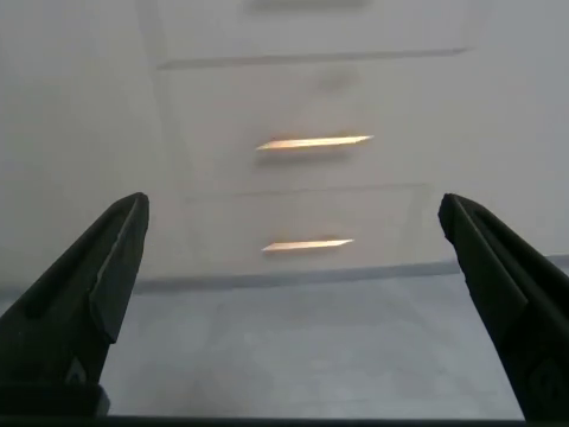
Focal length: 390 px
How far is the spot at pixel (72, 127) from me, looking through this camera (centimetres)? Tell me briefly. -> 54.7 cm from the camera.
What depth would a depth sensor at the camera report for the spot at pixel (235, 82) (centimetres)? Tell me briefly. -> Depth: 52.0 cm.
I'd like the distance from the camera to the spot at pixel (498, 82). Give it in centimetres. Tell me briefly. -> About 55.7 cm from the camera.
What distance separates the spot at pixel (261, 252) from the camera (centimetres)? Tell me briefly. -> Roughly 77.6 cm from the viewpoint.
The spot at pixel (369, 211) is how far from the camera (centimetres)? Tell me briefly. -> About 72.0 cm from the camera.
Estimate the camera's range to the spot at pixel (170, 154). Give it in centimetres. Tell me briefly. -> 59.5 cm from the camera.
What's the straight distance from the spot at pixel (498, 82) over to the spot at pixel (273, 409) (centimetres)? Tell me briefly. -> I'd say 62.7 cm.
